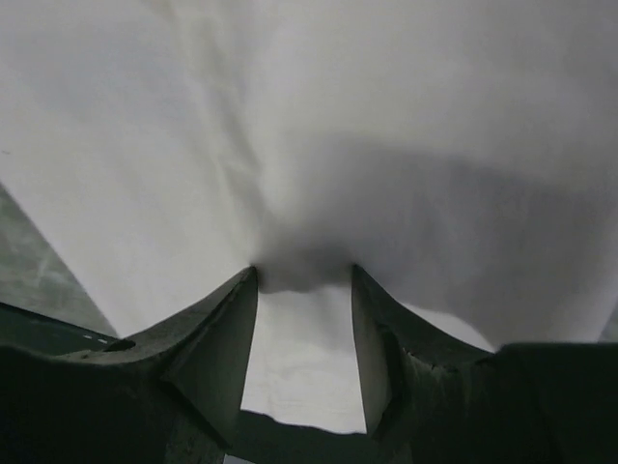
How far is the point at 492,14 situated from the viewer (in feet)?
0.29

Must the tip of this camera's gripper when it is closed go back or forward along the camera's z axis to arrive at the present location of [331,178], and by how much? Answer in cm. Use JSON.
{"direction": "back", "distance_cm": 2.5}

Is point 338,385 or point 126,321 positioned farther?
point 126,321

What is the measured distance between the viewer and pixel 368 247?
5.45 inches

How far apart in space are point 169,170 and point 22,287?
0.16 meters

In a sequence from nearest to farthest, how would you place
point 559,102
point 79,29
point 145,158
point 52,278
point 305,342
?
point 559,102
point 79,29
point 145,158
point 305,342
point 52,278

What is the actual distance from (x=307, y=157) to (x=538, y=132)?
6.6 centimetres

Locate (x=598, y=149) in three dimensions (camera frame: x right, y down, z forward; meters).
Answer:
(0.074, -0.021, 0.099)

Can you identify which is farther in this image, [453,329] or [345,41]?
[453,329]

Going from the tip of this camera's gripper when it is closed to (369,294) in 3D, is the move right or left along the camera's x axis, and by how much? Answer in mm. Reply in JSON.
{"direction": "right", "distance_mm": 21}

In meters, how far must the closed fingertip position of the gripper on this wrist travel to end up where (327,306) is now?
0.02

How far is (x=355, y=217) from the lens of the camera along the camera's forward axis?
13.2cm

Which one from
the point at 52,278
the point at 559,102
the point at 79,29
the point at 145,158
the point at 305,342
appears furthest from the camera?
the point at 52,278

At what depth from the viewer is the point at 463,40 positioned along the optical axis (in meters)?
0.09

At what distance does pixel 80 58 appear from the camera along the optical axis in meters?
0.12

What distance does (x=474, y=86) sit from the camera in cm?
9.7

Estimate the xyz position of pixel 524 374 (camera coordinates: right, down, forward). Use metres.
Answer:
(0.018, 0.012, 0.032)

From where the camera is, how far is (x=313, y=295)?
16.0cm

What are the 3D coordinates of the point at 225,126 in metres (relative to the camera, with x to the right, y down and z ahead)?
(-0.030, -0.034, 0.123)

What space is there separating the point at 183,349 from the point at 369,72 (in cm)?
8.2

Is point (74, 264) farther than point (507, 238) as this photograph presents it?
Yes

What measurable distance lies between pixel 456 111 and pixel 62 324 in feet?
0.88

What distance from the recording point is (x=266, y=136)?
0.397ft

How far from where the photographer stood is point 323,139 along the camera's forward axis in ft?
0.39

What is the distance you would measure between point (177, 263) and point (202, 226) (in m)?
0.03

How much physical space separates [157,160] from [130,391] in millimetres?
105

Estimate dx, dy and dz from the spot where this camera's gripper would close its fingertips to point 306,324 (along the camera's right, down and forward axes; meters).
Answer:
(0.001, 0.024, 0.023)
